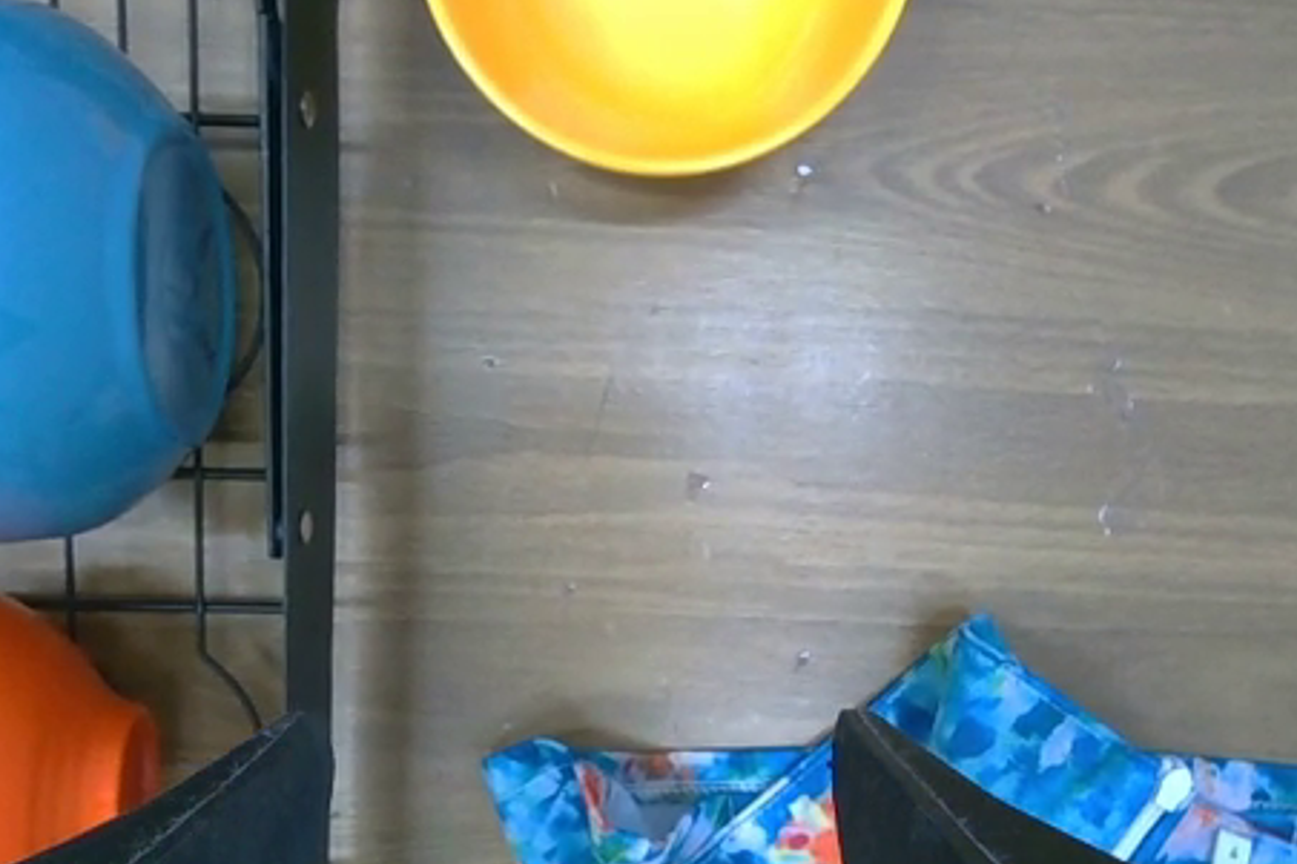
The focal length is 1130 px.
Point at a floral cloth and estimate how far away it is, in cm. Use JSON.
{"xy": [624, 836], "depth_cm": 28.9}
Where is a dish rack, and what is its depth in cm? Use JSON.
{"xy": [216, 4], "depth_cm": 30.0}
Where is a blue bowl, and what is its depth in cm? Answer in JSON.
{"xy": [30, 271], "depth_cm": 20.5}
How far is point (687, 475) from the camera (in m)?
0.32
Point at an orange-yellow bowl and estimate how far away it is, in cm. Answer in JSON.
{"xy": [655, 33], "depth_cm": 28.6}
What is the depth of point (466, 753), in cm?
33.3
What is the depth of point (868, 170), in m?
0.31
